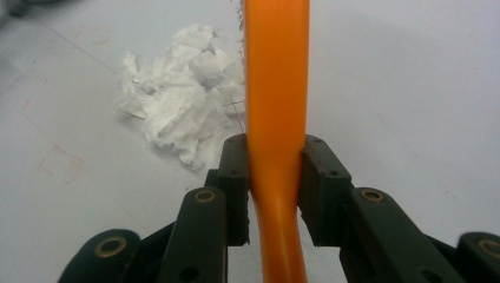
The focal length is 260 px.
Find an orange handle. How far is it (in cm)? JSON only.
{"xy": [276, 18], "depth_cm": 8.2}
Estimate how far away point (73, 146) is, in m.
0.243
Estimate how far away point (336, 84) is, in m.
0.217
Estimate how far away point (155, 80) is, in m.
0.253
